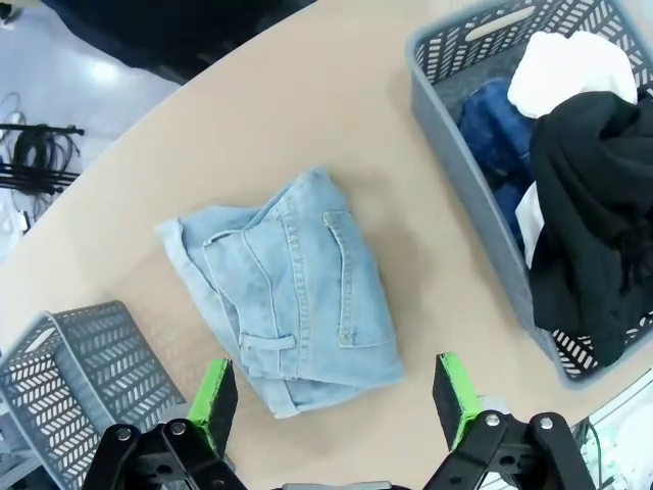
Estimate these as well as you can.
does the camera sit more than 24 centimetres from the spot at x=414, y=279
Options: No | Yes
Yes
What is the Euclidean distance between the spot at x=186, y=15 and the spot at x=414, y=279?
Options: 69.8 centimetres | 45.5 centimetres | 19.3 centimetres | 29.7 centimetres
45.5 centimetres
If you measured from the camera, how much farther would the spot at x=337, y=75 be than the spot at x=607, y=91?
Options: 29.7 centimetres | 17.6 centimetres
17.6 centimetres
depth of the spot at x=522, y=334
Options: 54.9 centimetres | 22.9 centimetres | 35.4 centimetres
35.4 centimetres
